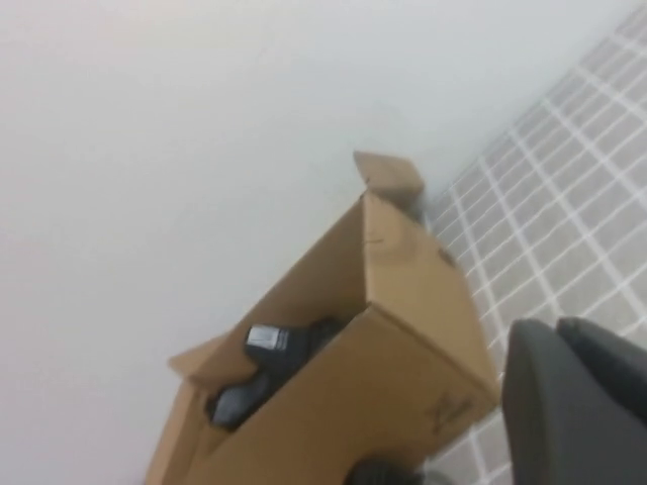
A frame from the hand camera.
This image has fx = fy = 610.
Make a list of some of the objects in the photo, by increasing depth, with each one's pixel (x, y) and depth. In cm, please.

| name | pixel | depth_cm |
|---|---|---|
| cardboard box | [412, 369] | 42.6 |
| black object | [279, 353] | 59.4 |

